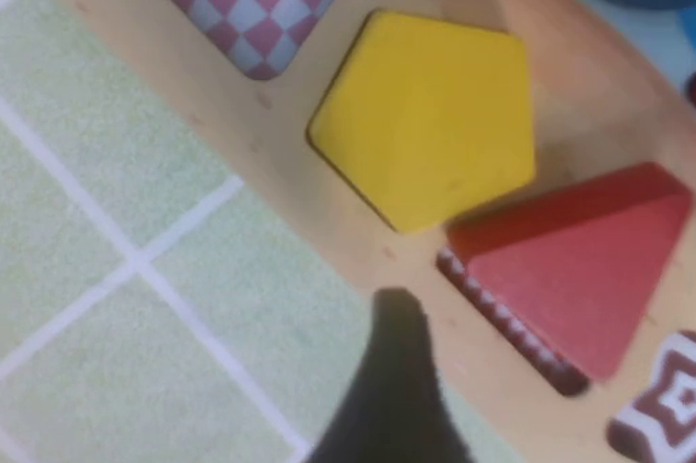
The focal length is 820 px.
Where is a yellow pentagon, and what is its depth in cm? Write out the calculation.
Position in the image: (430, 116)
Edges: (320, 105), (533, 150)
Span in pixels = sqrt((533 - 320)**2 + (150 - 105)**2) = 218 px
Actual span ~ 3.6 cm
Distance = focal length * actual span / span in pixels = 820 * 3.6 / 218 = 13.5 cm
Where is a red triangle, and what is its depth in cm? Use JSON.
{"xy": [585, 254], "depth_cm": 13.7}
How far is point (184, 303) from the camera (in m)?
0.143
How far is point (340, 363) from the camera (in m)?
0.146
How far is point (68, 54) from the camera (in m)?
0.134
